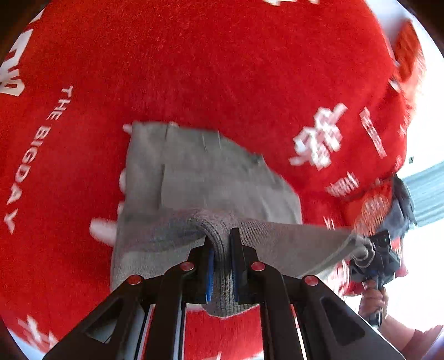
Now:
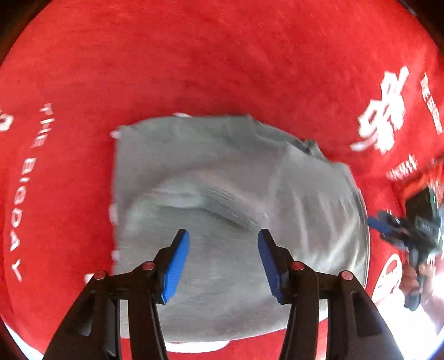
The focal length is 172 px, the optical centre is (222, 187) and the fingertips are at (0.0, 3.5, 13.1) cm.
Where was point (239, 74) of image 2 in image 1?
[213, 100]
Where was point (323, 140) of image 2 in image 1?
[267, 154]
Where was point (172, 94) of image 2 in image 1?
[169, 106]
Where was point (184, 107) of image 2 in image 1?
[175, 116]
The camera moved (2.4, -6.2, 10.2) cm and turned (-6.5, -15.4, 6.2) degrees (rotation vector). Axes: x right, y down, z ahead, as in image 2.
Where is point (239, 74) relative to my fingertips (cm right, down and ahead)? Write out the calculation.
In image 1: (213, 100)
Lens distortion: too large to triangulate
Estimated depth ≈ 16.4 cm
Right of the camera ≈ 1.9 cm
Down from the camera ≈ -12.9 cm
From the fingertips = (right, down, depth) − fingertips = (1.9, -12.9, 16.4) − (0.0, 3.5, 13.1) = (1.9, -16.4, 3.3) cm
Between the fingers? no
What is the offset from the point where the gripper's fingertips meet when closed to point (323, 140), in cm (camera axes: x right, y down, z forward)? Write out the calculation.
In image 1: (267, 154)
Lens distortion: too large to triangulate
Estimated depth ≈ 27.3 cm
Right of the camera ≈ 18.8 cm
Down from the camera ≈ -8.8 cm
From the fingertips = (right, down, depth) − fingertips = (18.8, -8.8, 27.3) − (0.0, 3.5, 13.1) = (18.8, -12.3, 14.2) cm
Between the fingers? no
